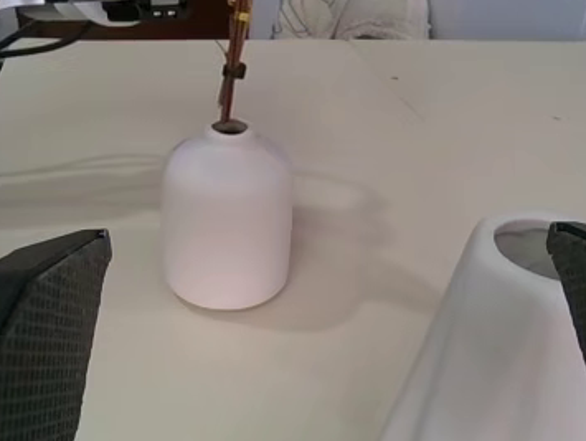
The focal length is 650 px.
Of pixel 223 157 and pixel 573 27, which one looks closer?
pixel 223 157

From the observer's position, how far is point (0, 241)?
400 mm

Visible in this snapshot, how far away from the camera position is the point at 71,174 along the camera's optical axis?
0.48 meters

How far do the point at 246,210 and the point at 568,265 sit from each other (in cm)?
25.5

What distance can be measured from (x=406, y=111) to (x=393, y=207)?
201 mm

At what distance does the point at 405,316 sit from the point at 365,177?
165mm

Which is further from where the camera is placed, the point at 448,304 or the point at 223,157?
the point at 223,157

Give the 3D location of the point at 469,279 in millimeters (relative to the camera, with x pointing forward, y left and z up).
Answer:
(184, -50, -17)

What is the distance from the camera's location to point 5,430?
66 mm

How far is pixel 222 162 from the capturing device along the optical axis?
1.102ft

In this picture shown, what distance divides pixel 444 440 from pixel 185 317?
0.19m

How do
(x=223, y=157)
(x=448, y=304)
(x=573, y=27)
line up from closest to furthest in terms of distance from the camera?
(x=448, y=304) → (x=223, y=157) → (x=573, y=27)

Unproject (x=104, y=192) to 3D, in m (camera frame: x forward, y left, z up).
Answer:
(0.463, 0.134, 0.020)

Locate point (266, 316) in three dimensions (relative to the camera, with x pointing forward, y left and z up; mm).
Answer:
(363, 15, -53)

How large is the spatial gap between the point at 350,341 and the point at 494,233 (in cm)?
17.5

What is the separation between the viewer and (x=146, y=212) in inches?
17.50

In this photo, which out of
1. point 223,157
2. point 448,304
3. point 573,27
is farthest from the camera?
point 573,27

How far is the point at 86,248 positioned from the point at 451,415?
133 mm

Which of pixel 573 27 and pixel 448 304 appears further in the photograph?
pixel 573 27

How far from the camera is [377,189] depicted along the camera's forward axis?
0.50 metres

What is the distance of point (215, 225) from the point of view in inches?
13.73

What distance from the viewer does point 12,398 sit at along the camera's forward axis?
6.7cm

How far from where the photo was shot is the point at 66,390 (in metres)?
0.08
